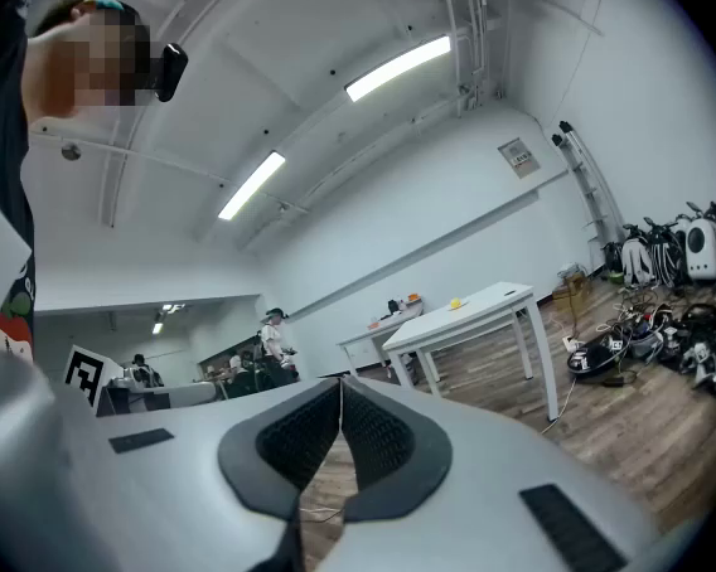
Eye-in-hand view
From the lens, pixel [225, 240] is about 329.0 centimetres away.
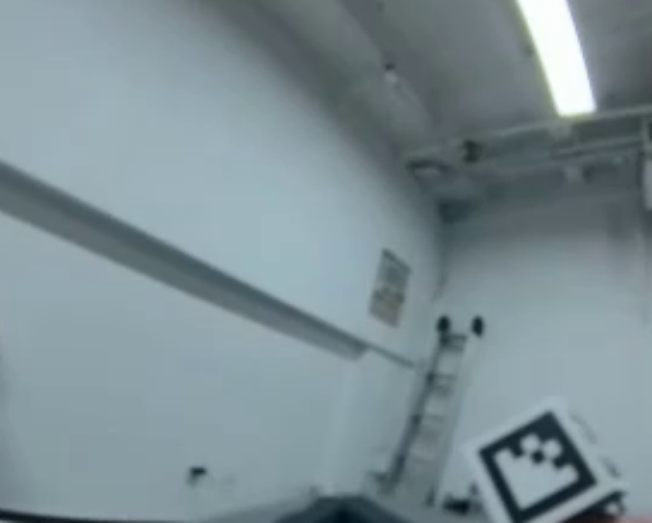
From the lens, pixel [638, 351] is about 200.5 centimetres away.
